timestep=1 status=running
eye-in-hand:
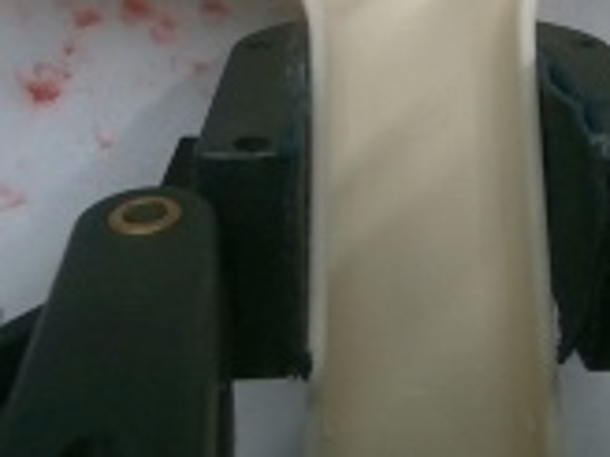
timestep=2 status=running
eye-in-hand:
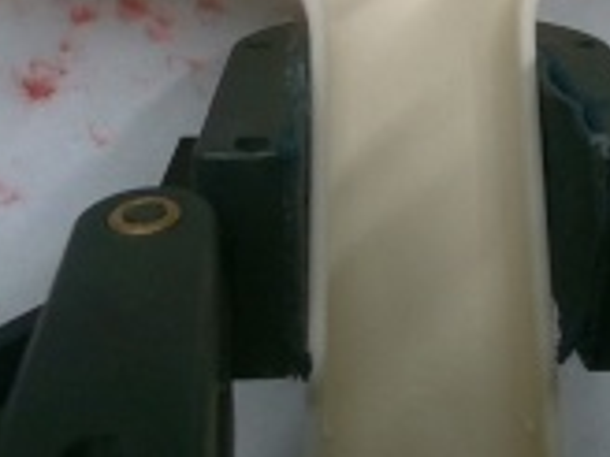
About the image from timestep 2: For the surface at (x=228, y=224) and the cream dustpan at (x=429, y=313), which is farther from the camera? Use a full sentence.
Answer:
Checking the surface at (x=228, y=224) against the cream dustpan at (x=429, y=313), the farther from the camera turns out to be the cream dustpan at (x=429, y=313).
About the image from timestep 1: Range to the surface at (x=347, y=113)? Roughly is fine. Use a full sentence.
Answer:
Measured from the camera, the surface at (x=347, y=113) is 4 inches away.
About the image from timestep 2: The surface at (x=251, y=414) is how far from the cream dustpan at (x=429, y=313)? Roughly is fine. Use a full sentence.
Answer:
From the cream dustpan at (x=429, y=313) to the surface at (x=251, y=414) it is 1 inch.
